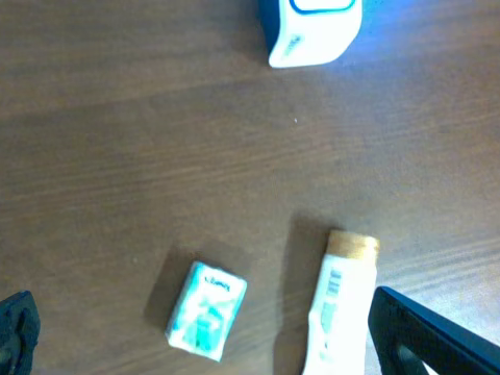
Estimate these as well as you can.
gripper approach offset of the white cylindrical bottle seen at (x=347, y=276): 18.8 cm
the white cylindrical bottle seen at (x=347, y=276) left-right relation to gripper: right
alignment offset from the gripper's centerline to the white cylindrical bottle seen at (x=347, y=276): right 13.8 cm and down 15.0 cm
